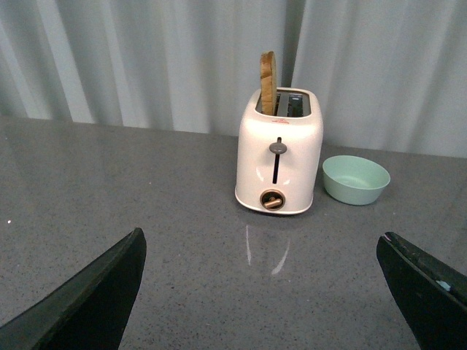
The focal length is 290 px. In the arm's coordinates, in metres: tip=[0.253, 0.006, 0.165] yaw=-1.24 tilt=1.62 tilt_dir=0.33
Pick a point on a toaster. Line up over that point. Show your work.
Toaster: pixel (279, 145)
Where the gripper would land: below the picture
Error right in the picture ≈ 0.058 m
Error up in the picture ≈ 0.289 m
Picture right, in the arm's axes = (cos(yaw), sin(yaw)) = (cos(-1.24), sin(-1.24)) = (0.325, -0.946)
Picture up, in the arm's axes = (-sin(yaw), cos(yaw)) = (0.946, 0.325)
Move = error right * picture right + error up * picture up = 0.058 * (0.325, -0.946) + 0.289 * (0.946, 0.325) = (0.292, 0.039) m
New position = tip + move = (0.253, 0.006) + (0.292, 0.039) = (0.545, 0.045) m
Length of the move = sqrt(0.292^2 + 0.039^2) = 0.295 m
Lined up already (within 0.02 m)? 0.295 >= 0.02, so no
